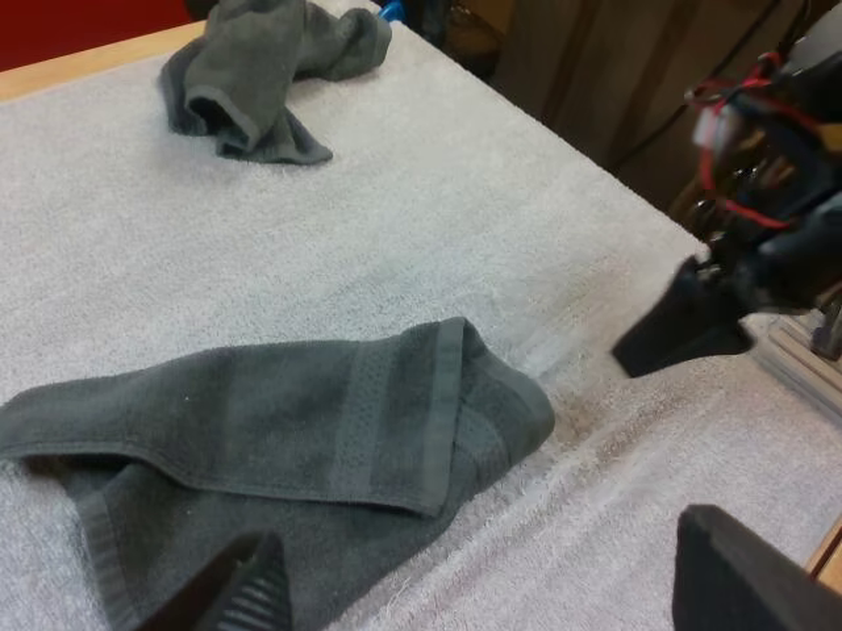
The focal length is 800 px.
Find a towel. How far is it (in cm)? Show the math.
Position in the image: (303, 441)
Opposite edges: (80, 513), (524, 456)
Apparent size = √((524 − 80)² + (513 − 456)²) = 448 px
Actual size ≈ 23.6 cm
Distance = focal length × actual size / apparent size = 800 × 23.6 / 448 = 42.1 cm
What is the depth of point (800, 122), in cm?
33.3
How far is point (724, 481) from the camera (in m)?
0.490
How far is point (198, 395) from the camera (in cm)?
43.8
